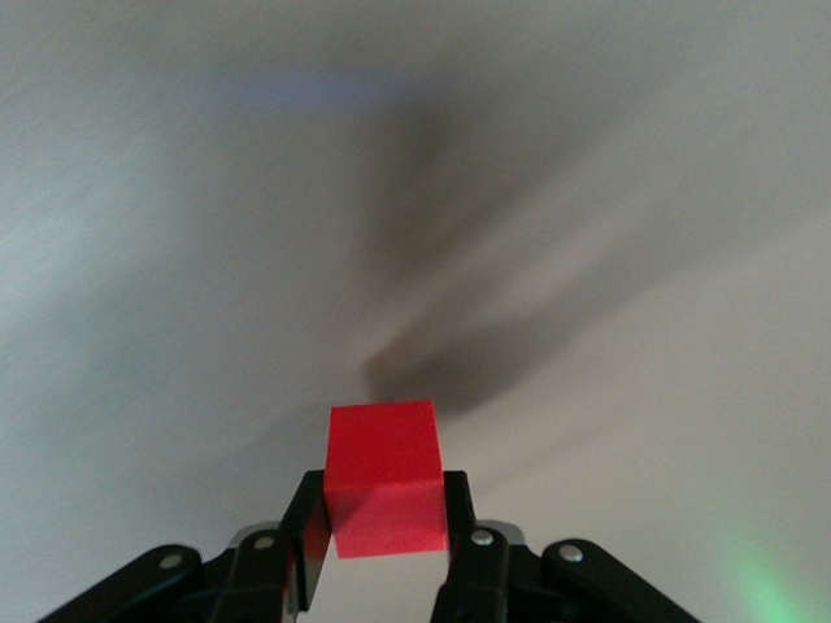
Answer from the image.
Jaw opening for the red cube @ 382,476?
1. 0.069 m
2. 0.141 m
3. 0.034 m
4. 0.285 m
3. 0.034 m
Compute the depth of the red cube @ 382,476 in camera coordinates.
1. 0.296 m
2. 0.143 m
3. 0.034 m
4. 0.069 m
2. 0.143 m
